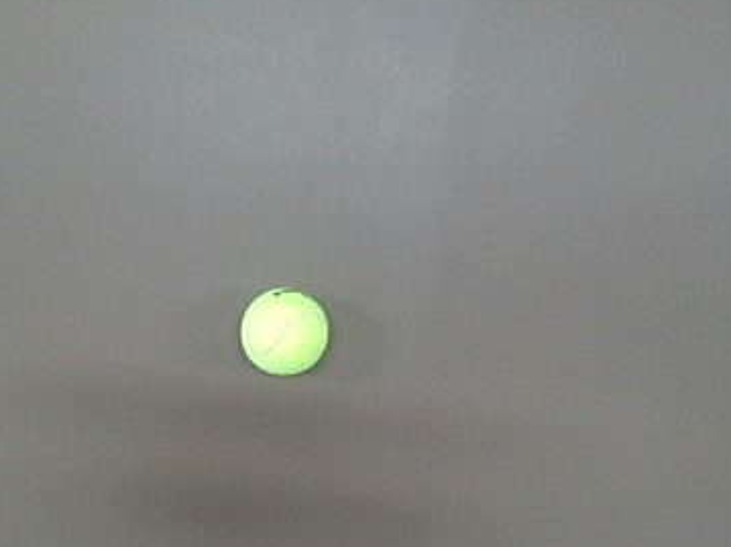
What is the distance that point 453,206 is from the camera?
24.50 inches

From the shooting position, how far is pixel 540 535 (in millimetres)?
650

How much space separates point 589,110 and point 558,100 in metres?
0.025

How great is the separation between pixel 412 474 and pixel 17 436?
0.325 meters

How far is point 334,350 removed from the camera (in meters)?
0.627

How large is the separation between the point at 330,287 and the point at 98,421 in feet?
0.717

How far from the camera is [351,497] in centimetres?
63.8

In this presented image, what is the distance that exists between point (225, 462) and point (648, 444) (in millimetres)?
342

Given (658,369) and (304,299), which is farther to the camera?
(658,369)

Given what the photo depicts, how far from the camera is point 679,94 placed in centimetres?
62.5

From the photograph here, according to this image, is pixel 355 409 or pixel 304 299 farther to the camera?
pixel 355 409

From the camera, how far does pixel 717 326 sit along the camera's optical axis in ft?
2.109

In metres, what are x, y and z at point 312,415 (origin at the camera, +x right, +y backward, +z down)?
(-0.043, -0.631, 0.115)

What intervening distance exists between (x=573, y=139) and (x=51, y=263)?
0.416m

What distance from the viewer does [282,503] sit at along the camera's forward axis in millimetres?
635

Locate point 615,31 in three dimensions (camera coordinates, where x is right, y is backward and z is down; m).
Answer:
(0.185, -0.618, -0.180)

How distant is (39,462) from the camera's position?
2.034 feet

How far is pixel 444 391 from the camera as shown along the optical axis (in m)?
0.635

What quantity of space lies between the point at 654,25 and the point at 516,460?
1.146 ft

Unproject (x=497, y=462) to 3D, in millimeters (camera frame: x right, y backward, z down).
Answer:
(106, -643, 154)

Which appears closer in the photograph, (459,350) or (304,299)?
(304,299)
